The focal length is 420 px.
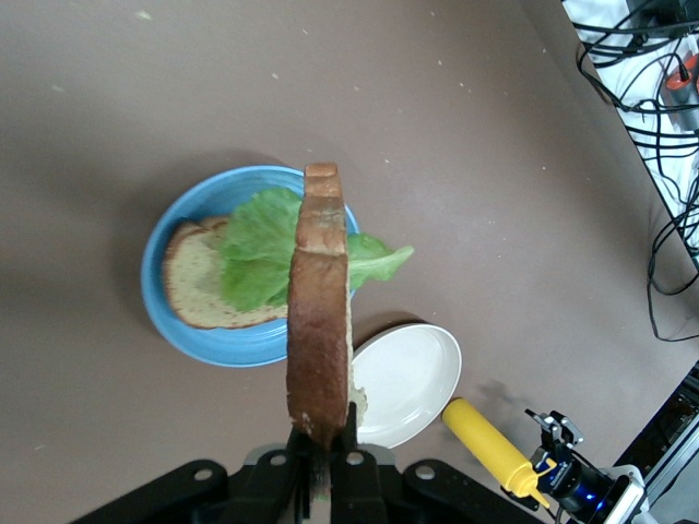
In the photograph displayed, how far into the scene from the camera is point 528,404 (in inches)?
31.26

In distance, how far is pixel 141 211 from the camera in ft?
1.137

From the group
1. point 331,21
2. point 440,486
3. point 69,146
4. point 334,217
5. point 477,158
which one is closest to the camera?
point 440,486

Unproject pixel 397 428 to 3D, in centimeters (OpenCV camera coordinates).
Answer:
(6.4, 23.5, 61.4)

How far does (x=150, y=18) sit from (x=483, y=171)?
367mm

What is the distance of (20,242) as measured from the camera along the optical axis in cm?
31.6

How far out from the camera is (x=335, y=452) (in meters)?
0.125

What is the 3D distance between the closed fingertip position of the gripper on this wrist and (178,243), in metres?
0.237

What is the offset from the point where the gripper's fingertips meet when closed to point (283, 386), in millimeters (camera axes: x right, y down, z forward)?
(-71, 79, 332)

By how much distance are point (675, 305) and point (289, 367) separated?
108.3cm

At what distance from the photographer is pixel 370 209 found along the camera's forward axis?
1.474 ft

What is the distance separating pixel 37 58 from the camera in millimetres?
277

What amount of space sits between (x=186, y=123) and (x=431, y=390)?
1.569 ft

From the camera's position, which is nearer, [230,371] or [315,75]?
[315,75]

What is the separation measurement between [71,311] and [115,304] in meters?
0.033

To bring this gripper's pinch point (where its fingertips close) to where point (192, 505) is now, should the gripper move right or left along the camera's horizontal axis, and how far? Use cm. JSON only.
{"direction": "left", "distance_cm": 2.8}

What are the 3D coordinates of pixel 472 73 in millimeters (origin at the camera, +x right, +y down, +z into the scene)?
(124, -201, 437)

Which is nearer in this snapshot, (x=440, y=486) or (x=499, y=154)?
(x=440, y=486)

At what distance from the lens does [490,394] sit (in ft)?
2.358

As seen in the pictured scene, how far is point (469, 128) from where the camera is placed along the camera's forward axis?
1.523ft

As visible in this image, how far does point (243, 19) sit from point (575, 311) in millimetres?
679

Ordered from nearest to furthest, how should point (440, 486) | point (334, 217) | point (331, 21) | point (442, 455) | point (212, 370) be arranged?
point (440, 486) → point (334, 217) → point (331, 21) → point (212, 370) → point (442, 455)

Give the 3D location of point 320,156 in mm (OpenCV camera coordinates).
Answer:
(-31, -104, 398)

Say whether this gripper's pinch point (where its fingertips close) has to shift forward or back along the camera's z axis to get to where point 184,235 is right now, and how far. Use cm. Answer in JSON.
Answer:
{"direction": "forward", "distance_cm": 17.9}

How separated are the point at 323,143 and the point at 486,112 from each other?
19.8 centimetres

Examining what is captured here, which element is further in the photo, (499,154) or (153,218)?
(499,154)

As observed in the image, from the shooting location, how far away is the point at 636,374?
98.7 cm
